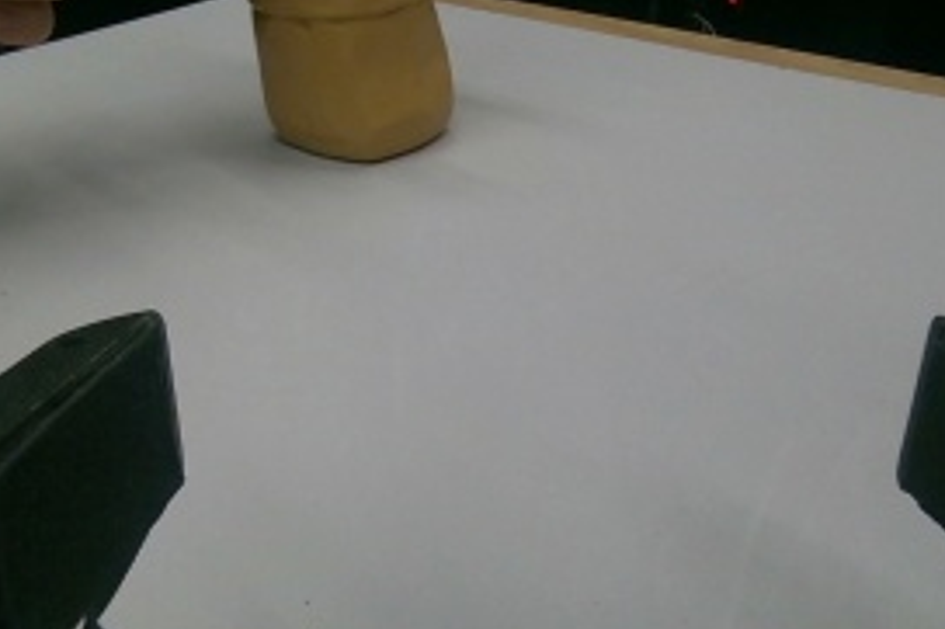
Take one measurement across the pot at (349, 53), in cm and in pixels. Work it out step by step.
Real span ≈ 7.7 cm
Edges: (258, 61), (439, 32)
Apparent span = √((439 − 258)² + (61 − 32)²) = 183 px
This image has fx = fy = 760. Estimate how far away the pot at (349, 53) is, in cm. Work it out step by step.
Distance from the camera = focal length × real span / apparent span = 760 × 7.7 / 183 = 32.0 cm
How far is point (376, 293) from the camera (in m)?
0.24
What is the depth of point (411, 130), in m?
0.32
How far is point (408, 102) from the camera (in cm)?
31.2
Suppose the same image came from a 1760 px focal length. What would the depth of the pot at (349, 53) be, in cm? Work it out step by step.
Distance from the camera = focal length × real span / apparent span = 1760 × 7.7 / 183 = 74.1 cm
